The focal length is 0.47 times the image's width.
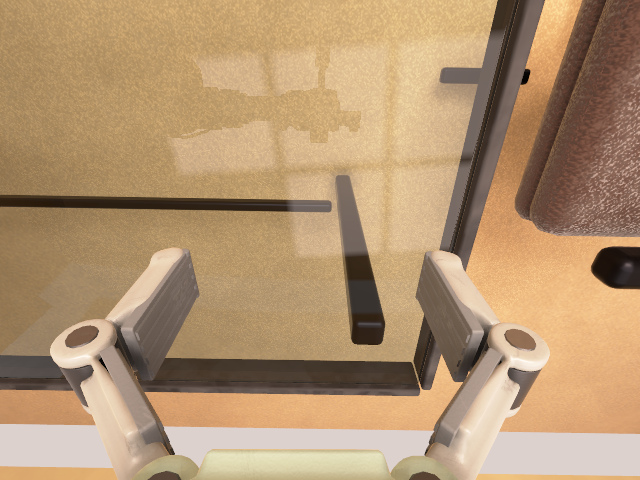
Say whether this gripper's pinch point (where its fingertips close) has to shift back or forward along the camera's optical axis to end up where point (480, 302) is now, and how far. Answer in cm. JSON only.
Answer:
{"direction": "back", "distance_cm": 3.2}

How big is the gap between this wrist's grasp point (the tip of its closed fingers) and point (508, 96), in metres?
0.259

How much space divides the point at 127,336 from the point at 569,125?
667mm

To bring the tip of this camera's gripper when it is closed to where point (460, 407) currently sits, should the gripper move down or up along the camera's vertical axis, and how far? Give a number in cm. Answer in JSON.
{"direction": "down", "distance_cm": 2.4}

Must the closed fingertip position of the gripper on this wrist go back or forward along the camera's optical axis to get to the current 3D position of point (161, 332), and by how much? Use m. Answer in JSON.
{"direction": "back", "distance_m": 0.028}

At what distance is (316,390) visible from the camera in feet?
1.547

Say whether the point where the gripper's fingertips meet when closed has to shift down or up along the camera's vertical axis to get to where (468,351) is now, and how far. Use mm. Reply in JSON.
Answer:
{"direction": "down", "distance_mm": 20}

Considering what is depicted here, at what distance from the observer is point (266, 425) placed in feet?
5.877

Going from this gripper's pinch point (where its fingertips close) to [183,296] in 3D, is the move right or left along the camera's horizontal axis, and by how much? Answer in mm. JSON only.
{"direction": "left", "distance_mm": 48}

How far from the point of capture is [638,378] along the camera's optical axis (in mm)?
1575

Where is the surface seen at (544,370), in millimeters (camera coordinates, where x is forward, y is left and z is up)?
(1550, -1103, -641)

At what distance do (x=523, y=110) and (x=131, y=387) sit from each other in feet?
3.939

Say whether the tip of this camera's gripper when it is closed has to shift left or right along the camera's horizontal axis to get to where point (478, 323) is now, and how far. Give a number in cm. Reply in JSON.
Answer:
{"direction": "right", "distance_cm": 5.3}

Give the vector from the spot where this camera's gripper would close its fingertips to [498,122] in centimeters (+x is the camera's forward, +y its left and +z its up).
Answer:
(14.9, -16.6, 12.0)

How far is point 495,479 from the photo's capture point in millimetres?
2009

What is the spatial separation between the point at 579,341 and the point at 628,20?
1.493 meters

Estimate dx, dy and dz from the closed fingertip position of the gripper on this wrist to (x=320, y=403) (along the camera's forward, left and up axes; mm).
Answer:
(1554, -8, -861)

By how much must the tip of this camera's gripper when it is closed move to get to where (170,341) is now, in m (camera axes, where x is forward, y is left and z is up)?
(-0.023, 0.048, -0.022)

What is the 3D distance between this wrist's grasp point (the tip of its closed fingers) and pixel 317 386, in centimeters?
39.6

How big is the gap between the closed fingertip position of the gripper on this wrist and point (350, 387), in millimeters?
400
